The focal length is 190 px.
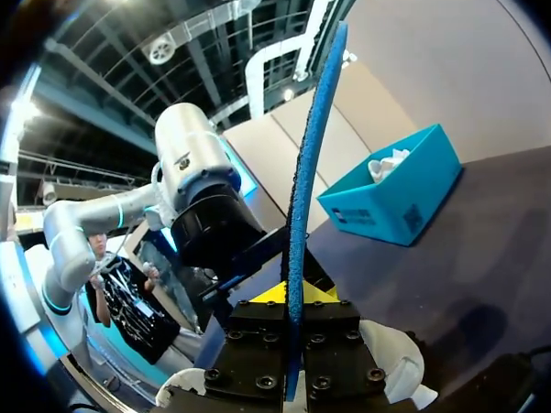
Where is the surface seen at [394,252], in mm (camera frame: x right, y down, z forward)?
(235, 91, 323)

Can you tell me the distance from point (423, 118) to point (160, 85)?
5111 millimetres

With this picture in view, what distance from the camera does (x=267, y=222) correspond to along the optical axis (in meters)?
1.937

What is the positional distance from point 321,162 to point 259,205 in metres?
0.926

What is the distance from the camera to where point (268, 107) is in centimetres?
561.3

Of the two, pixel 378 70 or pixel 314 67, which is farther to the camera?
pixel 314 67

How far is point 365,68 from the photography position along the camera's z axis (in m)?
1.387

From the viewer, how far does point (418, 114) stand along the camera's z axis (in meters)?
1.140

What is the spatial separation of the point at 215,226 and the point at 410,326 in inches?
9.91

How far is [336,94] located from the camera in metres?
2.073

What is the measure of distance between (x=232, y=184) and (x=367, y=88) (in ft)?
6.744

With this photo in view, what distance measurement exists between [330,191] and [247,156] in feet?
4.689

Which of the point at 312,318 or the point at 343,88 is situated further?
the point at 343,88

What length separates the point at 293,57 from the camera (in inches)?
180.44

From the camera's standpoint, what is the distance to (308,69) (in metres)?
5.203

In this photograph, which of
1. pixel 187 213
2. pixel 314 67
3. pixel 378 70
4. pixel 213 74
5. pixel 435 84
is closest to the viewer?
pixel 187 213

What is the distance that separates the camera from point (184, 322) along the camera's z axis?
78.86 inches

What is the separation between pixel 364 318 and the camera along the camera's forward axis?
0.239 m

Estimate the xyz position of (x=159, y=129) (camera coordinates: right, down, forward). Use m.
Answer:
(-0.185, -0.121, 0.248)

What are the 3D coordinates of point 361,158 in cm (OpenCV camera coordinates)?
(109.4, -62.3, 225.5)

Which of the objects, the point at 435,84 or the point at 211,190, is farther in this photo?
the point at 435,84

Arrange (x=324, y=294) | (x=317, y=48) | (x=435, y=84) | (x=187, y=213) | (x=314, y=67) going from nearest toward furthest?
(x=324, y=294)
(x=187, y=213)
(x=435, y=84)
(x=317, y=48)
(x=314, y=67)

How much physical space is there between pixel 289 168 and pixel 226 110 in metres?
4.389
